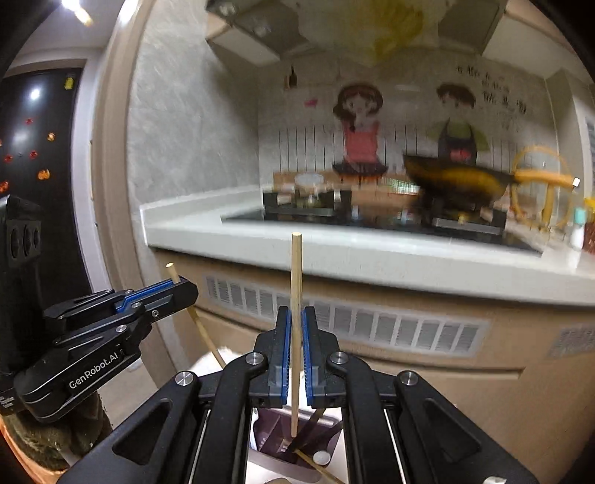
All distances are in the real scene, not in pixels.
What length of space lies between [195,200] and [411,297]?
26.24 inches

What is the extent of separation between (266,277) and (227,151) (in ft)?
1.975

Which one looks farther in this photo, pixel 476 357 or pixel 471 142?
pixel 471 142

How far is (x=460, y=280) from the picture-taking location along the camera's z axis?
250mm

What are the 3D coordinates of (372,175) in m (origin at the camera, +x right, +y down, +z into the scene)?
(0.289, -0.291, 0.798)

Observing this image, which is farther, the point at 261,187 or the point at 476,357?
the point at 261,187

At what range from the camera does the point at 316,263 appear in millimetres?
341

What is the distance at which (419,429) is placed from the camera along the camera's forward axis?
0.137ft

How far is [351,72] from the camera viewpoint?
68.3cm

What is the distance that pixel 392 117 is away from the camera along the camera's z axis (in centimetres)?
69.0

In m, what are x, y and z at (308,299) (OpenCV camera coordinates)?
(0.022, 0.083, 0.394)

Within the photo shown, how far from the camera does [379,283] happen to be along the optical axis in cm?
30.7

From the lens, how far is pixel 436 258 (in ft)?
0.853

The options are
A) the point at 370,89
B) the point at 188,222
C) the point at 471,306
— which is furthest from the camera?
the point at 370,89

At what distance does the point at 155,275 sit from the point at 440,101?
3.731 ft

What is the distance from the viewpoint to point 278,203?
0.619 meters

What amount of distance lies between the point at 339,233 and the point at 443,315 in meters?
0.211
